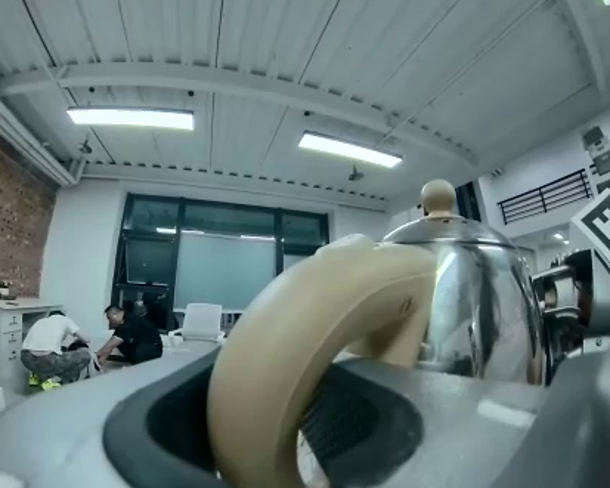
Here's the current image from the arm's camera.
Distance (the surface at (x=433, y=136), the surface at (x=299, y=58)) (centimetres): 180
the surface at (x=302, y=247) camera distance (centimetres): 404
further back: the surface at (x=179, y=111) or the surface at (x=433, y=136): surface at (x=433, y=136)
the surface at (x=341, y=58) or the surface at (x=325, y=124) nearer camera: surface at (x=341, y=58)
